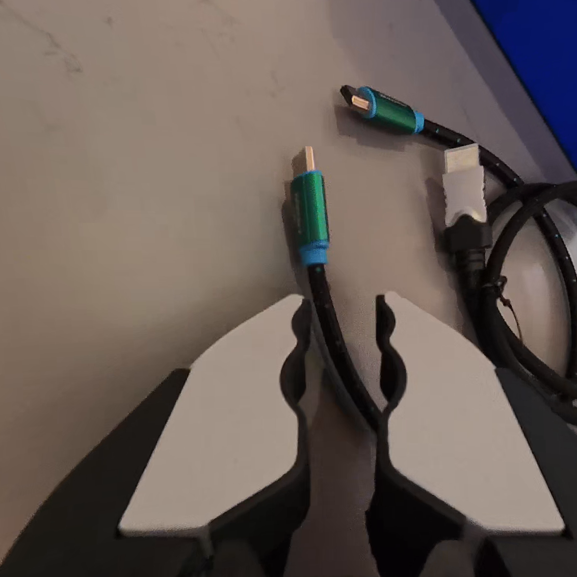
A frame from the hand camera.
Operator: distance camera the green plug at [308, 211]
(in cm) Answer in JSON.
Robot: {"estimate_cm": 15.4}
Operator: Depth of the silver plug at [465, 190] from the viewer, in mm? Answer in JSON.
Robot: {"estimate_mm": 187}
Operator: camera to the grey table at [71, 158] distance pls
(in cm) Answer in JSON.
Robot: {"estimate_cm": 14.9}
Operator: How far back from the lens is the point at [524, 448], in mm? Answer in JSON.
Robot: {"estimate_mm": 67}
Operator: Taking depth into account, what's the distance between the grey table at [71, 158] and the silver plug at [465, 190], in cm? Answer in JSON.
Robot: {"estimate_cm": 15.6}
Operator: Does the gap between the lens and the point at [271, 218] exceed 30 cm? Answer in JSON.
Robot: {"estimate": false}
